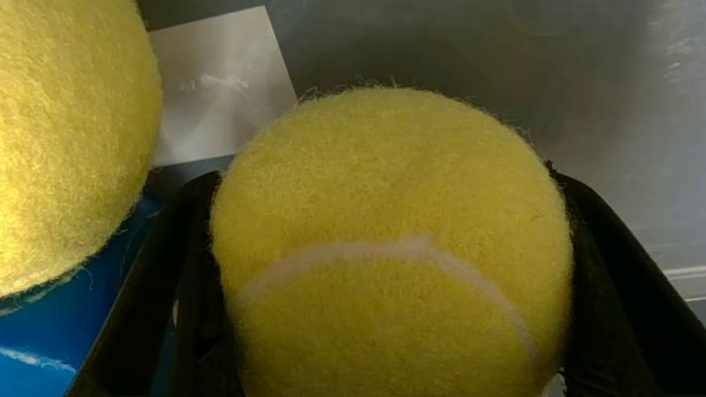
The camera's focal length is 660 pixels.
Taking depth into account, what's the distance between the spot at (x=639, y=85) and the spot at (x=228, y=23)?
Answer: 8.5 cm
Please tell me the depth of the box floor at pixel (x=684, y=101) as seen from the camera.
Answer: 14.2 cm
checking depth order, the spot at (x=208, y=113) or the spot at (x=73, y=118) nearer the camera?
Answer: the spot at (x=73, y=118)
